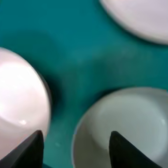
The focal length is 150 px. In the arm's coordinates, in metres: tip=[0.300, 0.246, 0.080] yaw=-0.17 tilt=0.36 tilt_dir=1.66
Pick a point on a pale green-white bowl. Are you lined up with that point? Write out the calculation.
Pale green-white bowl: at (147, 126)
Going straight down, the gripper lands at: (83, 105)
Offset right in the picture: about 0.073 m
Offset up in the picture: about -0.020 m
Picture right, in the arm's axes = (cos(yaw), sin(yaw)) = (cos(-0.17), sin(-0.17)) = (0.986, -0.169)
Picture up, in the arm's axes = (-sin(yaw), cos(yaw)) = (0.169, 0.986)
Move = offset right * picture right + offset up * picture up = 0.073 * (0.986, -0.169) + (-0.020) * (0.169, 0.986) = (0.069, -0.032) m
Goal = tip + move = (0.300, 0.246) + (0.069, -0.032) = (0.369, 0.214) m
Distance to move = sqrt(0.069^2 + (-0.032)^2) = 0.076 m
Lined up (within 0.02 m)? 0.076 >= 0.02, so no
